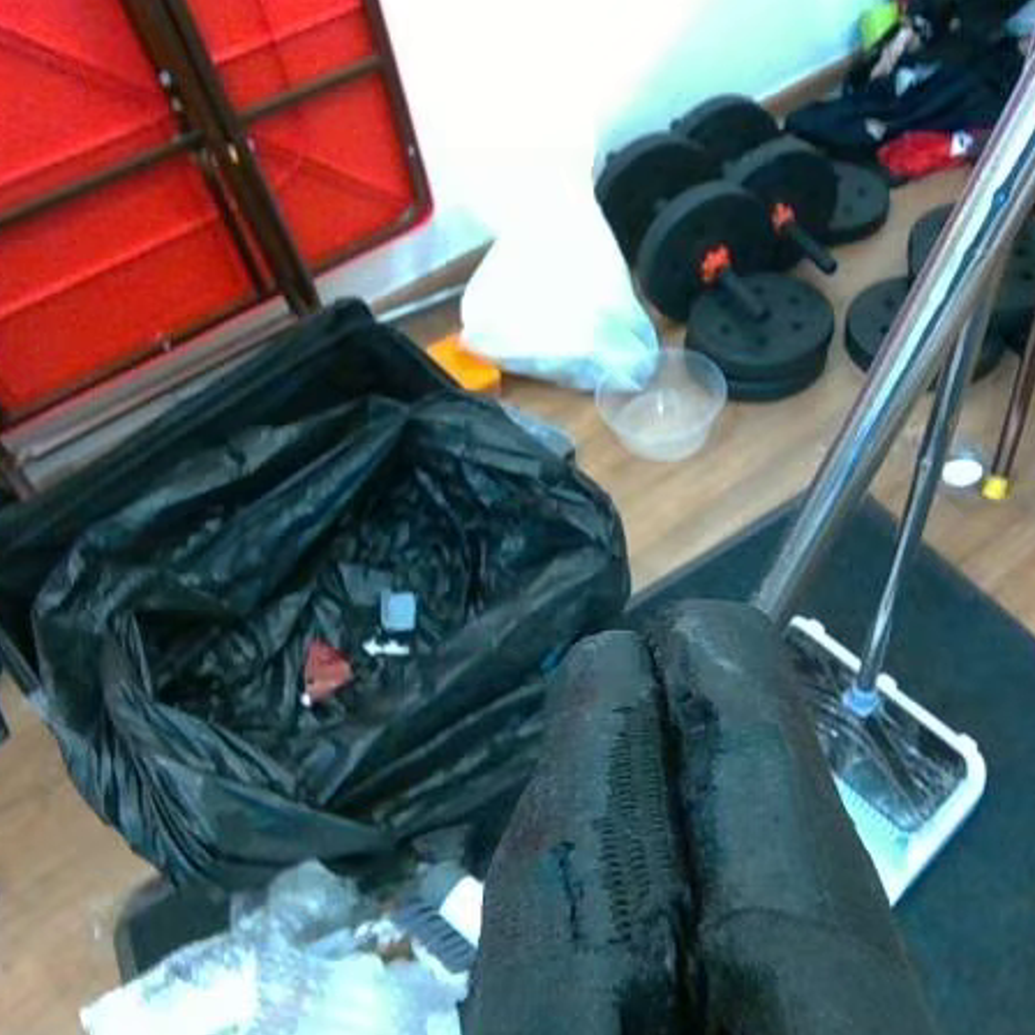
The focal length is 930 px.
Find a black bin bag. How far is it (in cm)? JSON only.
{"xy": [160, 597], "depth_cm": 82.0}
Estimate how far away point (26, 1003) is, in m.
0.82
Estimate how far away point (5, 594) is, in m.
0.78
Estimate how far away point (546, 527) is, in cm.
85.2
